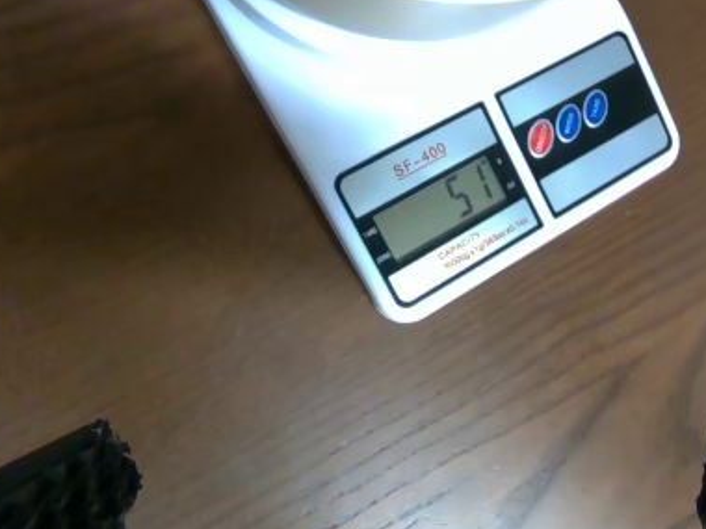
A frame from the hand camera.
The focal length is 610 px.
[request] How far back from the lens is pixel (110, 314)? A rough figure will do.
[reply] It's about 22 centimeters away.
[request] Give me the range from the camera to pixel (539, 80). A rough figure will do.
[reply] Roughly 23 centimeters.
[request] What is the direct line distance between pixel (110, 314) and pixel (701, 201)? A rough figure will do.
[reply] About 25 centimeters.
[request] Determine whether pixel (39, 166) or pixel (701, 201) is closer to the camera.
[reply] Pixel (39, 166) is nearer the lens.
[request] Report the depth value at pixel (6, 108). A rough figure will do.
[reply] Its depth is about 23 centimeters.
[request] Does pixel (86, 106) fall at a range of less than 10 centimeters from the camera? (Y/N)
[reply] N
